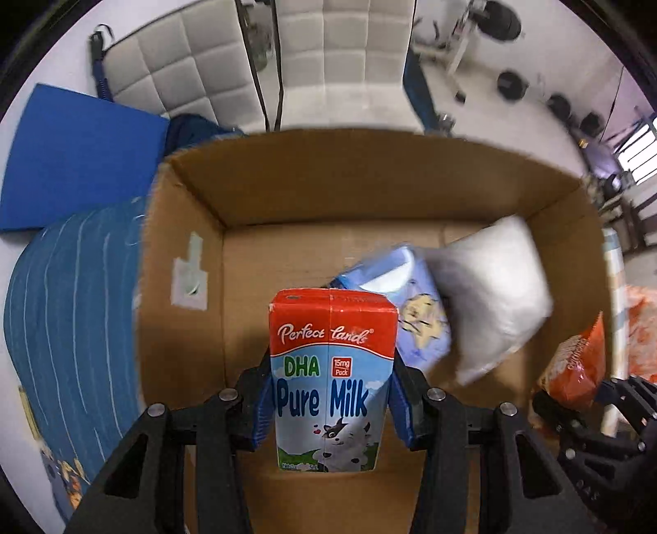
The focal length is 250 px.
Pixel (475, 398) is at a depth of 19cm.
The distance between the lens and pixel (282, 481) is 18cm.
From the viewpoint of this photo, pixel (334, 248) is 22cm away.
